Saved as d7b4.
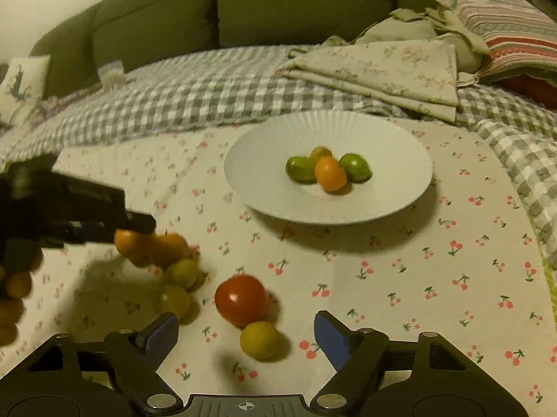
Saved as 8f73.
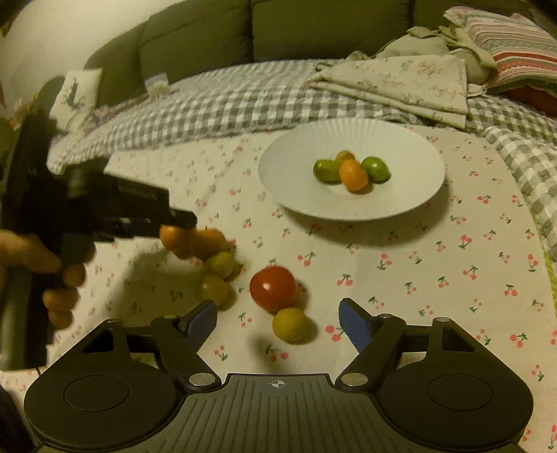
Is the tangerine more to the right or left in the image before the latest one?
left
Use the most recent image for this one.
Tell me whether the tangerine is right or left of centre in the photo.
left
